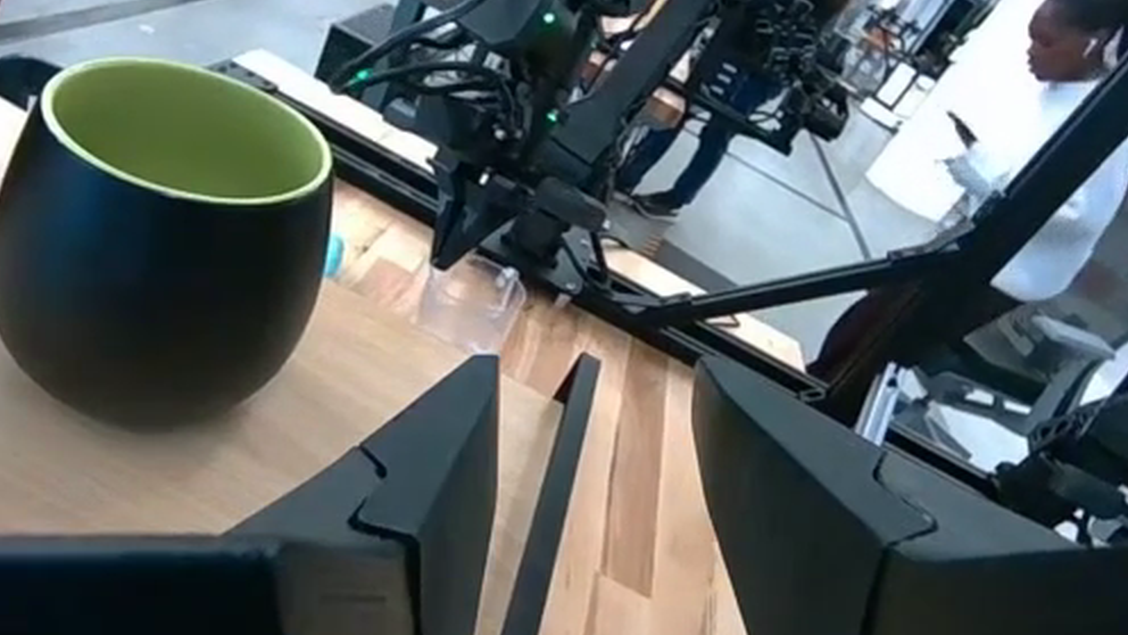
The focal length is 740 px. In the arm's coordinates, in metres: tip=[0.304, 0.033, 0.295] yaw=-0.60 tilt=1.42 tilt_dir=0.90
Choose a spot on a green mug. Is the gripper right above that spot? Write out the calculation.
Green mug: pixel (162, 240)
Spot straight below the gripper: below the image
Error right in the image ≈ -0.095 m
Error up in the image ≈ 0.098 m
Image right, in the arm's axes = (cos(yaw), sin(yaw)) = (cos(-0.60), sin(-0.60)) = (0.825, -0.565)
Image up, in the arm's axes = (-sin(yaw), cos(yaw)) = (0.565, 0.825)
Move = error right × image right + error up × image up = -0.095 × (0.825, -0.565) + 0.098 × (0.565, 0.825) = (-0.023, 0.135) m
New position = tip + move = (0.304, 0.033) + (-0.023, 0.135) = (0.281, 0.168) m
Distance to move = √((-0.023)² + 0.135²) = 0.137 m
Lined up (within 0.02 m)? 0.137 ≥ 0.02, so no
